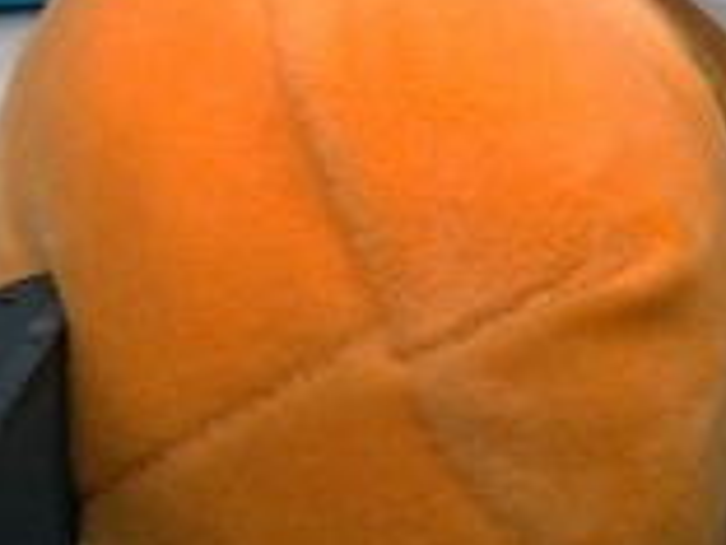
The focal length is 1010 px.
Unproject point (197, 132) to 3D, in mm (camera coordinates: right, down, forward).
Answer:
(-13, -11, 76)

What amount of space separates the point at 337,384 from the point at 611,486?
0.069ft

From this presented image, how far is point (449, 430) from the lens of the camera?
0.071 metres

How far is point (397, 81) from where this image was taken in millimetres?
75

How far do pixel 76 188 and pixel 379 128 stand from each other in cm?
2.6

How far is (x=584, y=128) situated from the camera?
7.5 cm

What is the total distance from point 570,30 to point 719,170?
16 mm

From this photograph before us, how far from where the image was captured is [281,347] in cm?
7.2

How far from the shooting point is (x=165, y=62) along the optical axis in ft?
0.258

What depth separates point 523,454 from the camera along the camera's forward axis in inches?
2.83

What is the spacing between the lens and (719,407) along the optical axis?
7.8 centimetres

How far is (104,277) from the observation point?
78 mm

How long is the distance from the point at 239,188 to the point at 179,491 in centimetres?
2.3

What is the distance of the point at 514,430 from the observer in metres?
0.072

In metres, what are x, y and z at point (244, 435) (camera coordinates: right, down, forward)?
(-0.009, 0.012, 0.073)

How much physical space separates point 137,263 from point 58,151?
0.014m

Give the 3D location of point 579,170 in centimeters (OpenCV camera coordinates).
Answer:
(1.6, -0.7, 7.4)

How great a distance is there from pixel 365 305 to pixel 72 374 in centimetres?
2.5
